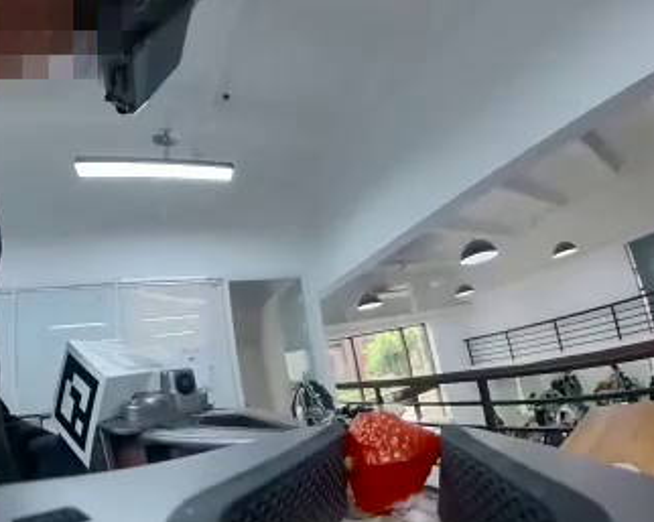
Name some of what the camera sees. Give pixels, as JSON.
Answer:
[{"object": "red strawberry", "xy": [390, 458]}]

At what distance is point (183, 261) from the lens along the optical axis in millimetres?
2993

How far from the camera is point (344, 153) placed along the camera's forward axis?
9.692 ft

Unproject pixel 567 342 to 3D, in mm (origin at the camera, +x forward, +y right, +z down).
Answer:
(4735, 4687, 1551)

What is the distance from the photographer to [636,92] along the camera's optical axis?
0.814 m

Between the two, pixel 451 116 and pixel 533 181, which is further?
pixel 533 181

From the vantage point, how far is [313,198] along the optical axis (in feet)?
11.809

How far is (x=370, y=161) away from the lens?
2.556m

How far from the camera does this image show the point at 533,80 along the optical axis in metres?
1.216

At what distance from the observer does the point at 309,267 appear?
3.447m

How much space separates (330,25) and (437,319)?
654.7cm

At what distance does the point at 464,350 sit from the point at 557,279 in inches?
119.25

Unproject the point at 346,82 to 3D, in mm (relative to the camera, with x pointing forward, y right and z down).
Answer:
(2437, 117, -1502)

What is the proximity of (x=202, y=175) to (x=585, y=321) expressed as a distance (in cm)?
639.2

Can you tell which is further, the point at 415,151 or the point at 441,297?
the point at 441,297

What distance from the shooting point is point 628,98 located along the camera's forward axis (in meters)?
0.856

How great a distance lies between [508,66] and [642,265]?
515.7 cm
